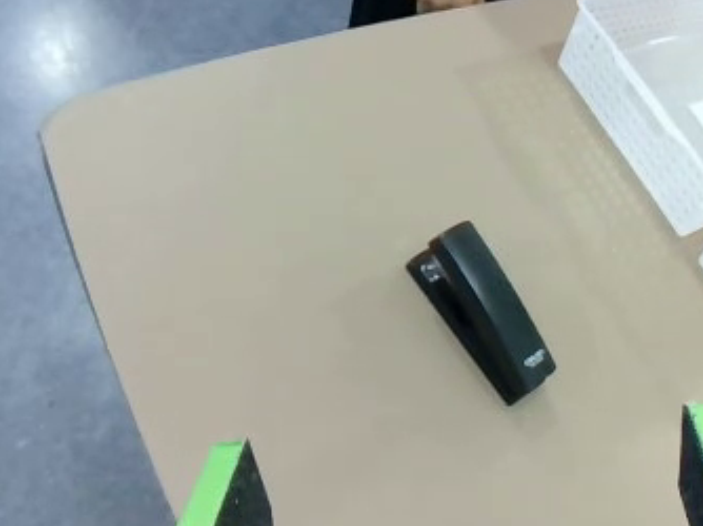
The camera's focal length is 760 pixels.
Suppose the planner mirrors the frame horizontally. Which side, left or right, holds the empty basket @ (632, 120)?
A) right
B) left
B) left
In normalised coordinates running from -1 at the left edge to +1 at the right edge, is the empty basket @ (632, 120)'s horizontal coordinate positive or negative?
A) negative
B) positive
B) positive
Would placing the black stapler @ (478, 312) require less free space than placing the empty basket @ (632, 120)?
A) yes
B) no
A) yes
Sharing only one half of the picture, left or right, which half would mostly show the black stapler @ (478, 312)?
A) right
B) left
A) right
